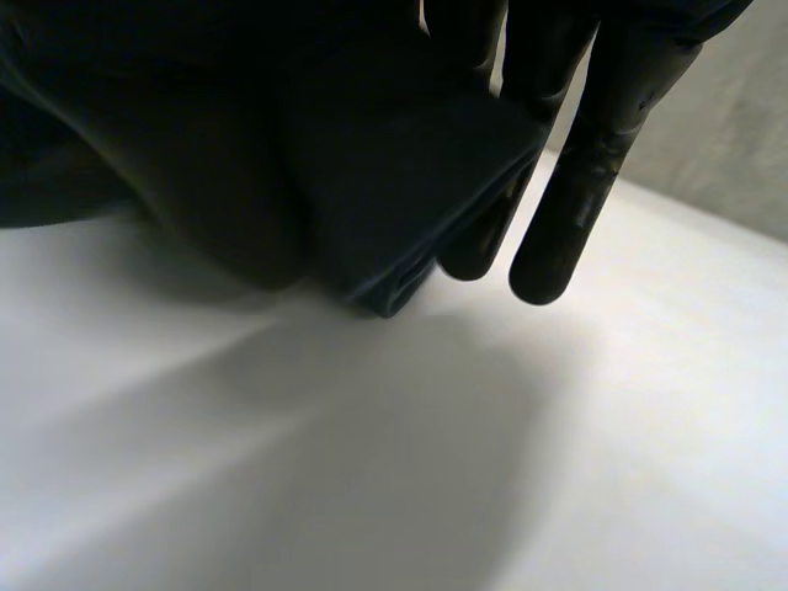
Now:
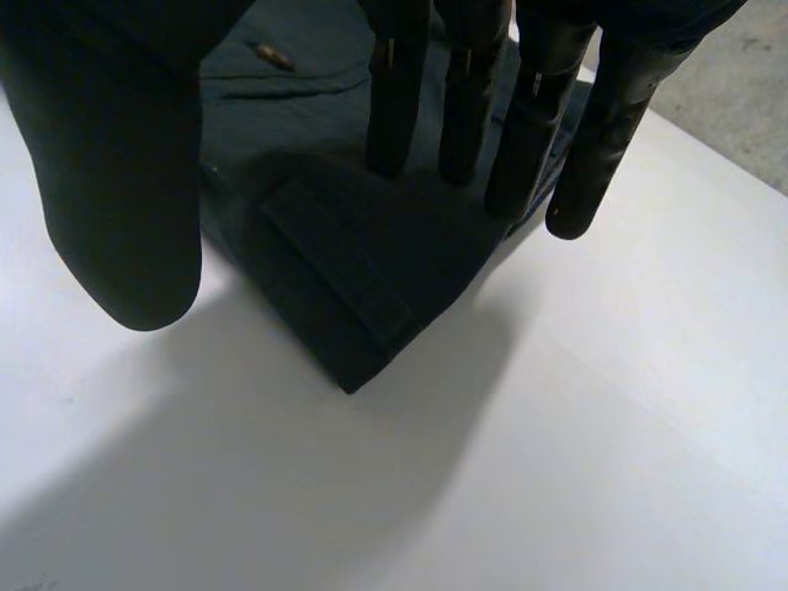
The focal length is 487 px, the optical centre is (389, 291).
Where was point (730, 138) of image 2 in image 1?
out of view
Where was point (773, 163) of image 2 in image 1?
out of view
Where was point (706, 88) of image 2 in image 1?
out of view
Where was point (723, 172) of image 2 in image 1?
out of view
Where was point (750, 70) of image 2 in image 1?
out of view
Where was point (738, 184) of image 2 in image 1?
out of view
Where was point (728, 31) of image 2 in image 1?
out of view
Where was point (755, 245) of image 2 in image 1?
out of view
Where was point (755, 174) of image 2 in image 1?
out of view
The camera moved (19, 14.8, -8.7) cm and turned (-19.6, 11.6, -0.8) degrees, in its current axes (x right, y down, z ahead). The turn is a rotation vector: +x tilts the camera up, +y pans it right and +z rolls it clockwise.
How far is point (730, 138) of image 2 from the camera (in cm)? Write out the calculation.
Match in image 1: out of view, so can't triangulate
Depth: about 58.3 cm
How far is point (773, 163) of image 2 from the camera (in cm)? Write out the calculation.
Match in image 1: out of view, so can't triangulate
Depth: about 57.4 cm
